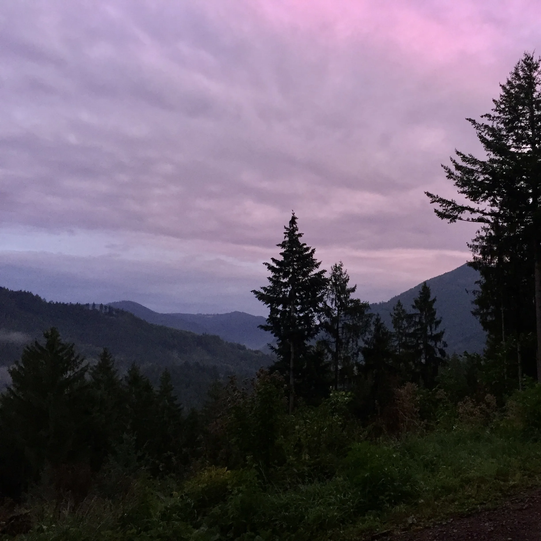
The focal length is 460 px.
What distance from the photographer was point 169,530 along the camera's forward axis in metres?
5.13

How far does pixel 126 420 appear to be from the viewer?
44.6 metres

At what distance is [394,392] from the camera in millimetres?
17000

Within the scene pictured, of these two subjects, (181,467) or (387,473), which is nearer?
(387,473)

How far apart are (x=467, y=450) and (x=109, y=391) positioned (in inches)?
1824

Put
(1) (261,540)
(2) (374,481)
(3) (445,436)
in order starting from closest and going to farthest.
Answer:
(1) (261,540) < (2) (374,481) < (3) (445,436)

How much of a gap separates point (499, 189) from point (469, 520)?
13.6 meters

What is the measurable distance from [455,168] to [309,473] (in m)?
13.5

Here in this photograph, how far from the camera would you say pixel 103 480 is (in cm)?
1944

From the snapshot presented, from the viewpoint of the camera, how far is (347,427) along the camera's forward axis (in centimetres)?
805

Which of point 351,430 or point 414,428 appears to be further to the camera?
point 414,428

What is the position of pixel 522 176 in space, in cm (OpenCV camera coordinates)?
(855, -318, 1562)

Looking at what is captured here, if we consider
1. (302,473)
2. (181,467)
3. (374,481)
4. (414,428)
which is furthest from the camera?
(181,467)

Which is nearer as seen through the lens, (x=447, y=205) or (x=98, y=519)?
(x=98, y=519)

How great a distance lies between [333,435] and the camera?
7.52 metres

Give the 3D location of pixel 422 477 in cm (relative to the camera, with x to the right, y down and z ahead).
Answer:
(205, 278, 619)

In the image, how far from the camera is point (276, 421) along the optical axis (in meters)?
7.04

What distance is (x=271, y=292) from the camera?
27.3 metres

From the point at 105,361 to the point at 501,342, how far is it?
44.5m

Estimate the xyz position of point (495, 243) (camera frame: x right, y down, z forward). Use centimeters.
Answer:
(815, -98, 1669)

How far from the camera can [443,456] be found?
702 cm

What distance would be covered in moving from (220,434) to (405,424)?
458 centimetres

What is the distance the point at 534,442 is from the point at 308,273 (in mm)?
20141
